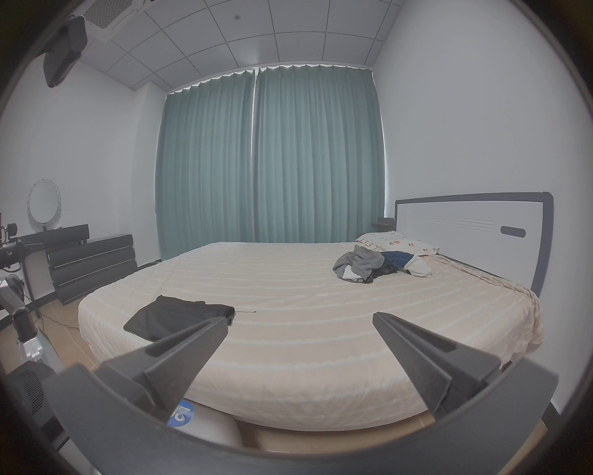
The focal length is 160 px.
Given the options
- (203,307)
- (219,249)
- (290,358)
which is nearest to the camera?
(290,358)

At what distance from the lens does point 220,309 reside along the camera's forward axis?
1.497 feet

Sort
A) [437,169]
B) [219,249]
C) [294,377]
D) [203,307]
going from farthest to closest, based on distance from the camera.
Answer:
[219,249]
[437,169]
[203,307]
[294,377]

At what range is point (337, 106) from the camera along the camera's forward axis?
5.511ft

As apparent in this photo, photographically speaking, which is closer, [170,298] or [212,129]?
[170,298]

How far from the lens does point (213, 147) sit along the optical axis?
1.84 m

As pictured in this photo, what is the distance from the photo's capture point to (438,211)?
96.6 cm

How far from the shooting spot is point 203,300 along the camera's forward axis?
52.7 cm

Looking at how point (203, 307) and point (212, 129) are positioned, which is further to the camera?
point (212, 129)

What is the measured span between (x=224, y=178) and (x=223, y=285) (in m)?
1.69

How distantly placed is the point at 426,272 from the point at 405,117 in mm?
1571

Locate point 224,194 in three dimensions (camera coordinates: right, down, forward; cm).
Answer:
(-93.8, -56.2, 193.7)

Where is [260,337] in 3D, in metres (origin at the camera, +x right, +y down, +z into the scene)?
(-0.092, 0.255, 0.370)

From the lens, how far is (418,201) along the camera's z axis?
1.19m

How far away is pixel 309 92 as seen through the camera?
1.67m

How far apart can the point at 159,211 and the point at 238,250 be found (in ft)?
5.92

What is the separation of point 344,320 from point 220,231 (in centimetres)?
198.8

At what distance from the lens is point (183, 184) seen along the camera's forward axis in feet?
6.34

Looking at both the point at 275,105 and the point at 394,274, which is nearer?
the point at 394,274

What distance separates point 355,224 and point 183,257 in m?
1.87

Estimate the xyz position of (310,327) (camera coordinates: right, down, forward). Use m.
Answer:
(0.040, 0.248, 0.411)

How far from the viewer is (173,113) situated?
1744 mm

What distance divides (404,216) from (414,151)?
633mm
